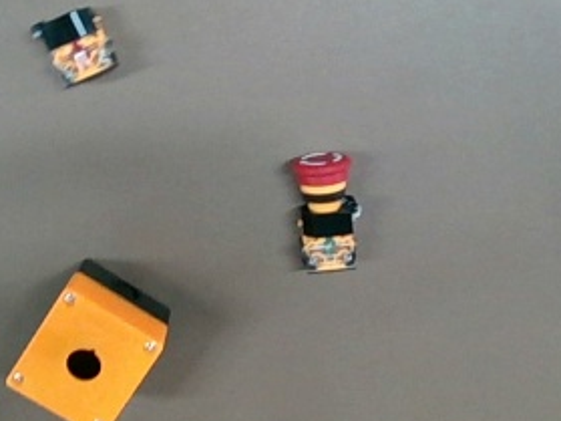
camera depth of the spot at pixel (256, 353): 55.9 cm.
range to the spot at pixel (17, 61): 50.2 cm.
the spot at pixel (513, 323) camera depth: 56.3 cm.
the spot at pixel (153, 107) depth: 51.4 cm.
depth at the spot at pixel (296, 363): 56.2 cm.
